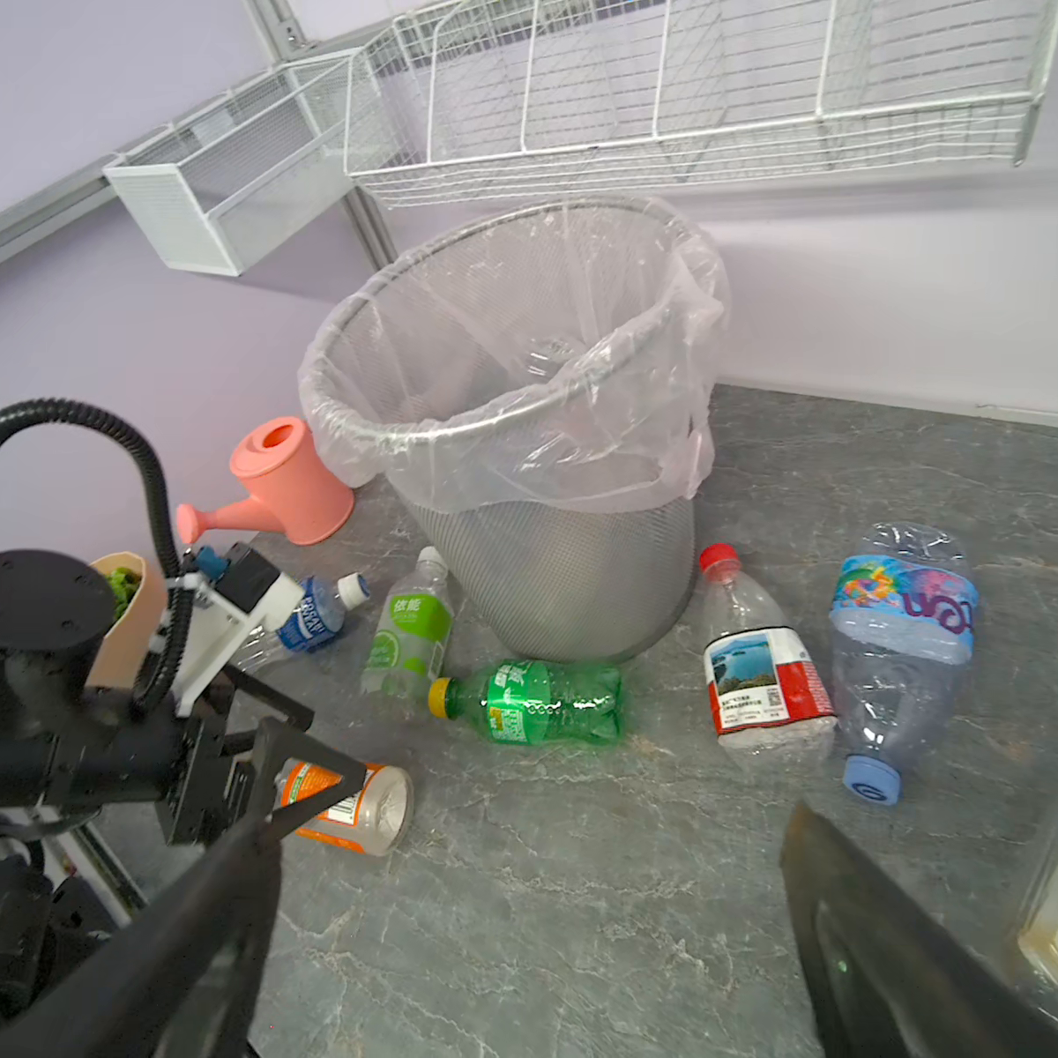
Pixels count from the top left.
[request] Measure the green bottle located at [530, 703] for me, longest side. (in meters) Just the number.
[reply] 0.160
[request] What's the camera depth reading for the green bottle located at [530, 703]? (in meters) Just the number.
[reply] 0.449
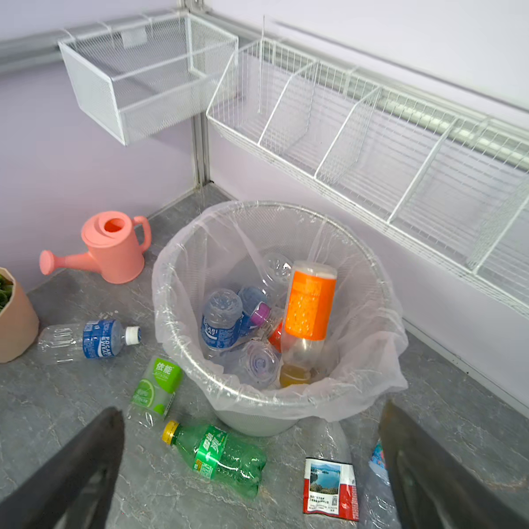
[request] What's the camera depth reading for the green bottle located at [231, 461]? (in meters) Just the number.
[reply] 0.434
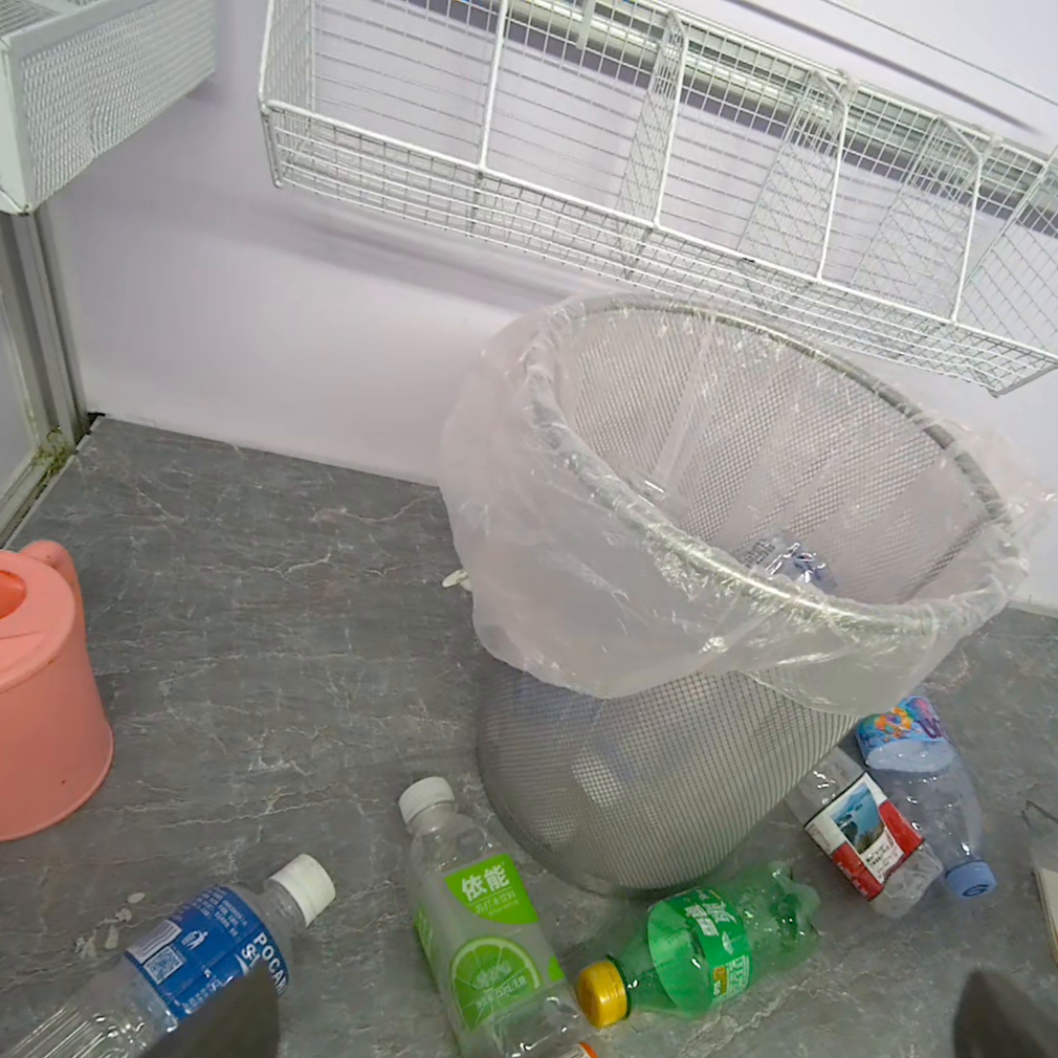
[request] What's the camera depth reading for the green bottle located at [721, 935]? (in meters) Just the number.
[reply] 0.410
